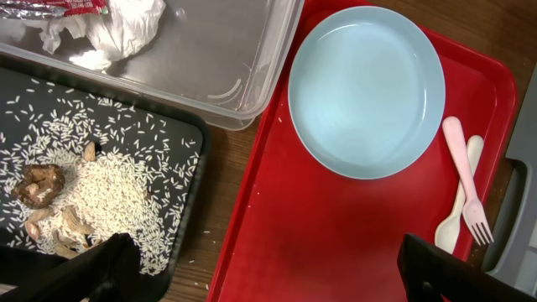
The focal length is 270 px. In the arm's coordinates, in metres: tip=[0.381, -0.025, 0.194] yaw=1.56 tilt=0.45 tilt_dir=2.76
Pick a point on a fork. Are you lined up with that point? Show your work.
Fork: pixel (474, 216)
Spot straight below the gripper: (237, 174)
Gap right in the picture ~ 0.289 m
Gap up in the picture ~ -0.055 m
Picture right, in the arm's axes = (cos(yaw), sin(yaw)) = (cos(1.56), sin(1.56)) = (0.011, 1.000)
Picture up, in the arm's axes = (-sin(yaw), cos(yaw)) = (-1.000, 0.011)
Move = gap right * picture right + gap up * picture up = 0.289 * (0.011, 1.000) + (-0.055) * (-1.000, 0.011) = (0.058, 0.288) m
Target = tip + move = (0.381, -0.025) + (0.058, 0.288) = (0.439, 0.263) m
Distance to move = sqrt(0.058**2 + 0.288**2) = 0.294 m
Lined up (within 0.02 m)? 0.294 >= 0.02, so no
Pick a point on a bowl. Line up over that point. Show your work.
Bowl: pixel (367, 85)
Spot straight below the gripper: (237, 174)
Gap right in the picture ~ 0.149 m
Gap up in the picture ~ 0.102 m
Picture right, in the arm's axes = (cos(yaw), sin(yaw)) = (cos(1.56), sin(1.56)) = (0.011, 1.000)
Picture up, in the arm's axes = (-sin(yaw), cos(yaw)) = (-1.000, 0.011)
Move = gap right * picture right + gap up * picture up = 0.149 * (0.011, 1.000) + 0.102 * (-1.000, 0.011) = (-0.100, 0.150) m
Target = tip + move = (0.381, -0.025) + (-0.100, 0.150) = (0.281, 0.125) m
Distance to move = sqrt((-0.100)**2 + 0.150**2) = 0.180 m
Lined up before the move (within 0.02 m)? 0.180 >= 0.02, so no
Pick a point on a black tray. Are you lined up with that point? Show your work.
Black tray: pixel (23, 263)
Spot straight below the gripper: (237, 174)
Gap right in the picture ~ -0.202 m
Gap up in the picture ~ -0.081 m
Picture right, in the arm's axes = (cos(yaw), sin(yaw)) = (cos(1.56), sin(1.56)) = (0.011, 1.000)
Picture up, in the arm's axes = (-sin(yaw), cos(yaw)) = (-1.000, 0.011)
Move = gap right * picture right + gap up * picture up = -0.202 * (0.011, 1.000) + (-0.081) * (-1.000, 0.011) = (0.079, -0.203) m
Target = tip + move = (0.381, -0.025) + (0.079, -0.203) = (0.460, -0.228) m
Distance to move = sqrt(0.079**2 + (-0.203)**2) = 0.218 m
Lined up (within 0.02 m)? 0.218 >= 0.02, so no
